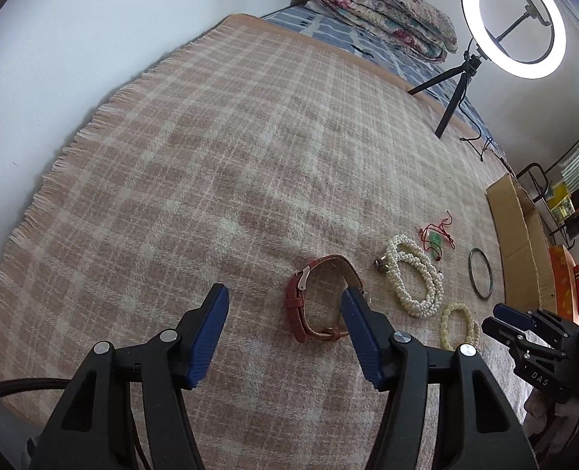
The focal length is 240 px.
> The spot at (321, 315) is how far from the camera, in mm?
162 millimetres
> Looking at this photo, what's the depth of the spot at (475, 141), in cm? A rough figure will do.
46 centimetres
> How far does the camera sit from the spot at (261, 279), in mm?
160 millimetres
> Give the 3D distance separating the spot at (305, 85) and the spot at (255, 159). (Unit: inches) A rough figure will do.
7 inches
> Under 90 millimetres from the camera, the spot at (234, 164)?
No
